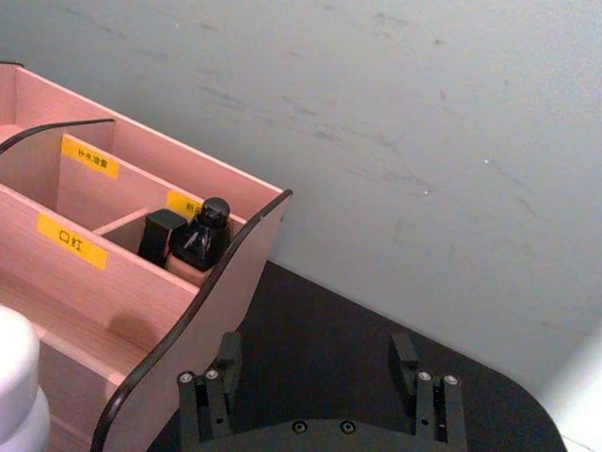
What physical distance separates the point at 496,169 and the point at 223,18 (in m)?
0.32

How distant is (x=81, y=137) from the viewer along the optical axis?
284 mm

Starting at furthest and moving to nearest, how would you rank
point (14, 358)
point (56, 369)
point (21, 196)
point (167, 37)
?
1. point (167, 37)
2. point (21, 196)
3. point (56, 369)
4. point (14, 358)

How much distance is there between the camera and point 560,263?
14.81 inches

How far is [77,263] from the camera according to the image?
22.1 cm

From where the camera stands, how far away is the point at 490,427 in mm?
351

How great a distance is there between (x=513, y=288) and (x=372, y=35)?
30.1 cm

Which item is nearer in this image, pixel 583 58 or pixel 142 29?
pixel 583 58

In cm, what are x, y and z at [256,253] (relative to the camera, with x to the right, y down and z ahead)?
(-3.1, 2.0, 27.2)

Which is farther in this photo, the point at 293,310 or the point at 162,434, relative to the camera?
the point at 293,310

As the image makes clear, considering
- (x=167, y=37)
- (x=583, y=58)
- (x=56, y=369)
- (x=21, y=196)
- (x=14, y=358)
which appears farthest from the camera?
(x=167, y=37)

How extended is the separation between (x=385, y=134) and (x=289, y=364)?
242 mm

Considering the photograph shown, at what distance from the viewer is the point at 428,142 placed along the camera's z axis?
0.37 meters

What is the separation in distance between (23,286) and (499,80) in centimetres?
41.0

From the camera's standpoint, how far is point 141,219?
0.858 feet

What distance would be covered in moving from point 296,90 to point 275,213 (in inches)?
7.02

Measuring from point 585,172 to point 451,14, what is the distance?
191 millimetres

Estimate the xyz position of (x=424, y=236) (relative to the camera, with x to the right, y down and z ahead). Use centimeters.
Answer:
(13.8, 1.2, 40.5)

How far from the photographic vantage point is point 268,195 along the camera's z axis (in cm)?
29.3

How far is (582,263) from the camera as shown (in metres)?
0.37

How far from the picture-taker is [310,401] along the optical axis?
0.30m

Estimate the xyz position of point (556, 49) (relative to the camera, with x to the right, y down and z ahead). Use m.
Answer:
(0.221, -0.152, 0.315)

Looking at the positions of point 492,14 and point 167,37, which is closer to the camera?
point 492,14
